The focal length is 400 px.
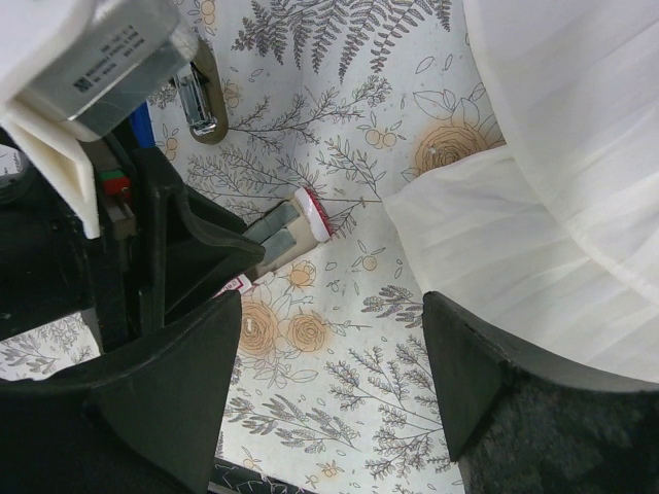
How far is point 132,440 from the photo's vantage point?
0.233 feet

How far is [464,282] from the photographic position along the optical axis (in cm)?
22.0

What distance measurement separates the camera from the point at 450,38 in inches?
8.86

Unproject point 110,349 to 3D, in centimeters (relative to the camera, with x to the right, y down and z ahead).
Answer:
(-9.2, 4.0, 16.5)

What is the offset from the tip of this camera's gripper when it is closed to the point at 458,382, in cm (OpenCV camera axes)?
(3.4, 1.7, -4.1)

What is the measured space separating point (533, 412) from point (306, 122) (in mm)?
225

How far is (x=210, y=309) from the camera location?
0.404ft

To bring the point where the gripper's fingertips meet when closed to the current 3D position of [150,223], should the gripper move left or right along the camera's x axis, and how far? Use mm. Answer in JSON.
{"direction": "left", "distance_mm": 62}

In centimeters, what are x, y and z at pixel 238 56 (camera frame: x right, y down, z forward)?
(-6.4, -13.1, 26.9)

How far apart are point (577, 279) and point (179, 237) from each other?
19.2cm

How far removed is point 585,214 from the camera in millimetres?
192

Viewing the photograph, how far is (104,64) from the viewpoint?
98mm

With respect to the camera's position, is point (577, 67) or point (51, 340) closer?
point (577, 67)

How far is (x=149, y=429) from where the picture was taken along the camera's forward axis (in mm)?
78

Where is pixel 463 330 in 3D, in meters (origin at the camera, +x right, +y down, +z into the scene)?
(0.034, 0.020, 0.104)

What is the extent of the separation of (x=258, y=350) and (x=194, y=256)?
0.118 m

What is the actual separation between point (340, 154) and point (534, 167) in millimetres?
111

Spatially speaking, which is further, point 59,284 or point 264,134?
point 264,134

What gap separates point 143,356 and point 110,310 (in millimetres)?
75

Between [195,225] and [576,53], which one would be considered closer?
[195,225]

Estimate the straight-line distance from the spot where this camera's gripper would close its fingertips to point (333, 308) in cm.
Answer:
11.5

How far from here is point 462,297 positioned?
22.4 cm

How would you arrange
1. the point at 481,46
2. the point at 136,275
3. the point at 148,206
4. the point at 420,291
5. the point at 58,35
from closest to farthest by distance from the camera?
the point at 58,35 → the point at 148,206 → the point at 136,275 → the point at 481,46 → the point at 420,291

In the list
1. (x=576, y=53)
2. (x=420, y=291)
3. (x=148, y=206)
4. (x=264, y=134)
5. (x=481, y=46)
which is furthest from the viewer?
(x=264, y=134)

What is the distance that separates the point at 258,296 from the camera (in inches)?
11.03

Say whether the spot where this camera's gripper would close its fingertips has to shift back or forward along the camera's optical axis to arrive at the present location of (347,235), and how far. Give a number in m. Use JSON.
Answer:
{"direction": "forward", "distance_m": 0.106}

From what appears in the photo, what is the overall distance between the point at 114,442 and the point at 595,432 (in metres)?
0.072
